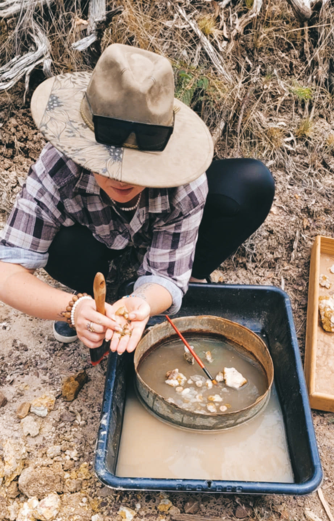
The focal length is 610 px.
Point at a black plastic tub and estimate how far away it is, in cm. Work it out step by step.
Pixel: (287, 385)
Edges: (107, 485), (295, 337)
Size in pixels = √((295 − 107)² + (485 − 337)²) = 239 px
True size ≈ 57.8 cm
Depth = focal length × true size ÷ size in pixels = 610 × 57.8 ÷ 239 = 147.5 cm
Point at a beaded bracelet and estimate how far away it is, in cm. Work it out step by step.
Pixel: (73, 308)
Edges: (66, 321), (81, 293)
Size in pixels = √((81 − 66)² + (321 − 293)²) = 32 px
True size ≈ 6.8 cm
Depth = focal length × true size ÷ size in pixels = 610 × 6.8 ÷ 32 = 129.6 cm
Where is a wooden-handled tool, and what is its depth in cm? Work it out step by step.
Pixel: (100, 309)
Edges: (96, 365), (99, 273)
Size in pixels = √((99 − 96)² + (365 − 273)²) = 92 px
True size ≈ 18.7 cm
Depth = focal length × true size ÷ size in pixels = 610 × 18.7 ÷ 92 = 124.0 cm
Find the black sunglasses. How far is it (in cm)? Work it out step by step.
Pixel: (126, 128)
Edges: (94, 127), (168, 137)
Size in pixels = √((168 − 94)² + (137 − 127)²) = 75 px
True size ≈ 14.1 cm
Depth = focal length × true size ÷ size in pixels = 610 × 14.1 ÷ 75 = 114.7 cm
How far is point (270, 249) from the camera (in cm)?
208.1
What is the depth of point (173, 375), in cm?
154.9
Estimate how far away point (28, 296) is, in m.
1.332
